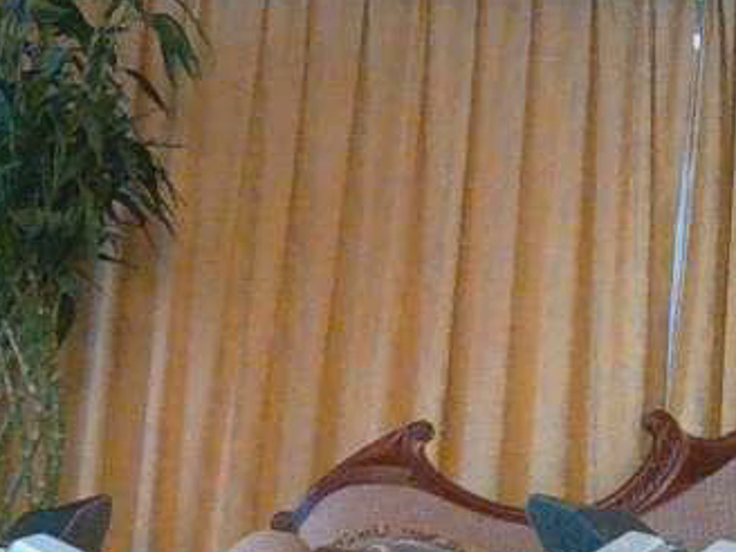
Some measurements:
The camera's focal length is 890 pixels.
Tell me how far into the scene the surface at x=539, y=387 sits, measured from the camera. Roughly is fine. 2.7m.
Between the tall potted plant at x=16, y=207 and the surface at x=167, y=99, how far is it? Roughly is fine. 0.9m.
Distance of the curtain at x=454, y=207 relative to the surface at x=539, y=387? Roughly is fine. 0.6m.
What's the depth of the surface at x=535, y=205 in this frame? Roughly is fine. 2.8m.
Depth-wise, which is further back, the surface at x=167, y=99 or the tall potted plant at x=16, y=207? The surface at x=167, y=99.
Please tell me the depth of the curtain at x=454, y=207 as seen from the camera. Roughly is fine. 2.8m.
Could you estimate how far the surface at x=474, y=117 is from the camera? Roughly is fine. 2.8m.
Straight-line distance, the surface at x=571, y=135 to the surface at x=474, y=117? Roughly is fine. 0.3m.
